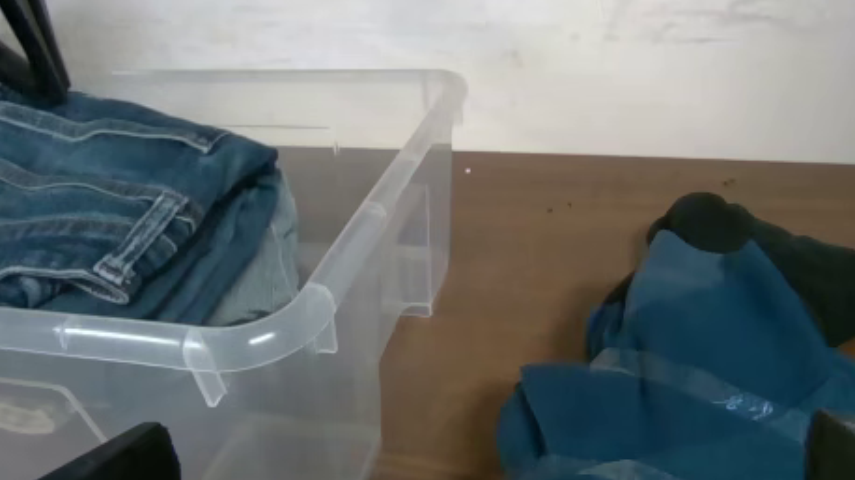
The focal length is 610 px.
Question: Between the blue garment seen at (36, 200) and the container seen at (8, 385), which lies closer to the gripper fingers?
Answer: the container

